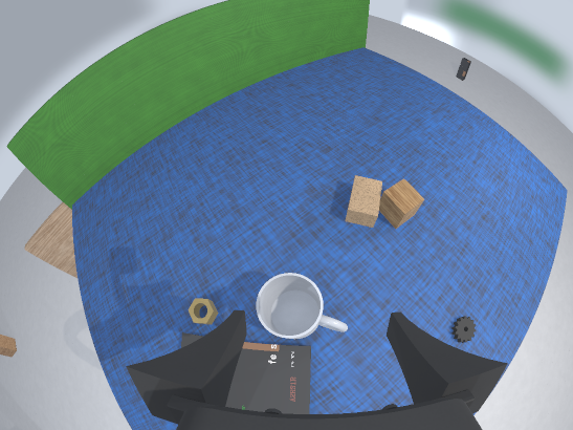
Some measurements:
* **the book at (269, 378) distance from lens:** 27.2 centimeters
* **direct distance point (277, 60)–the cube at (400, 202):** 60.5 centimeters
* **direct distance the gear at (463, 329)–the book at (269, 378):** 30.1 centimeters
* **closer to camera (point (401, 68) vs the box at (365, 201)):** the box at (365, 201)
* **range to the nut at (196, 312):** 33.8 centimeters
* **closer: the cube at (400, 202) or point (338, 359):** point (338, 359)
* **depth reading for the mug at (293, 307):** 33.5 centimeters
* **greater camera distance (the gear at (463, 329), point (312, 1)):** point (312, 1)
